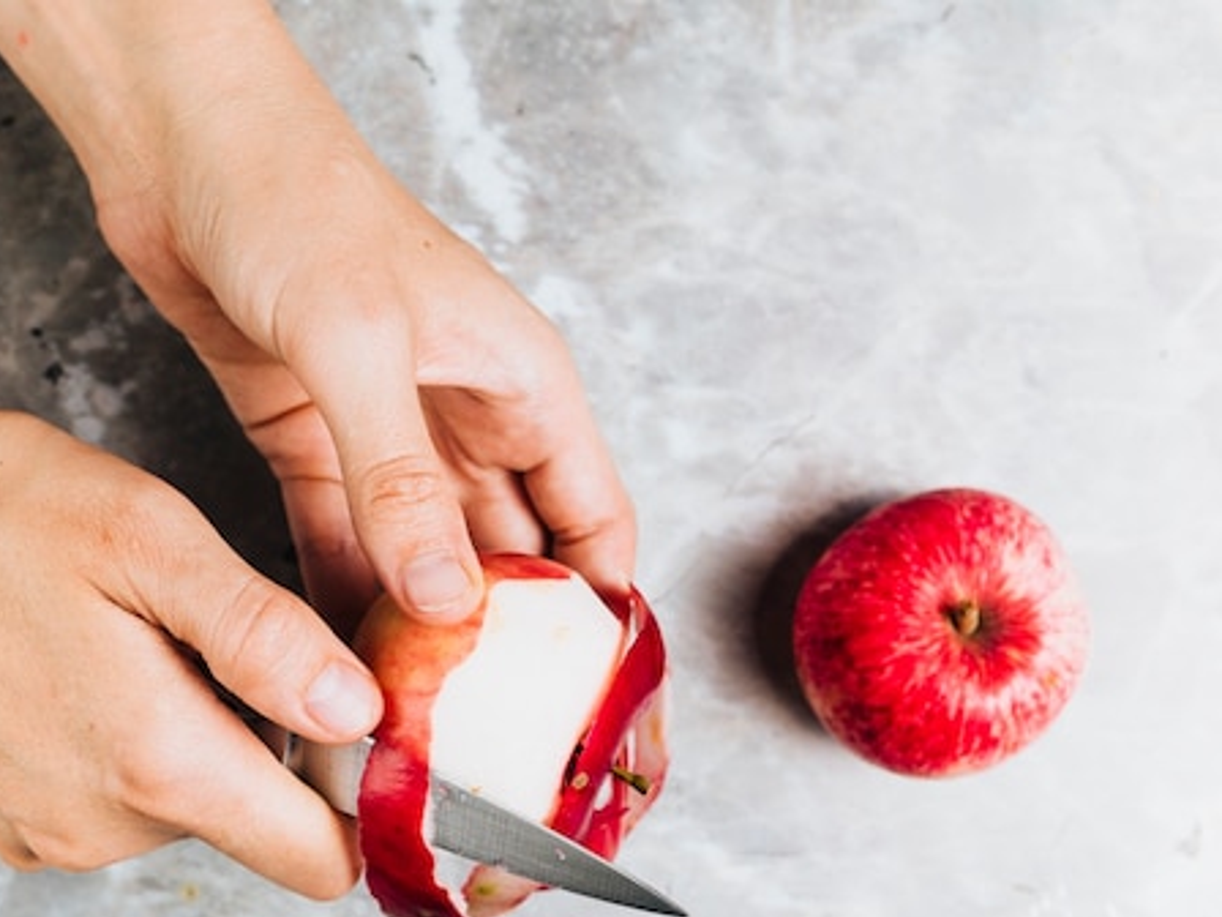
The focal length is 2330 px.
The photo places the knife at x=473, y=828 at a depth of 0.542 meters.
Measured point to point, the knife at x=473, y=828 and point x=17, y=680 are 0.111 meters apart.
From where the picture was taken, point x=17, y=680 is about 0.540 meters away.
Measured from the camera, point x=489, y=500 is 0.610 meters away.
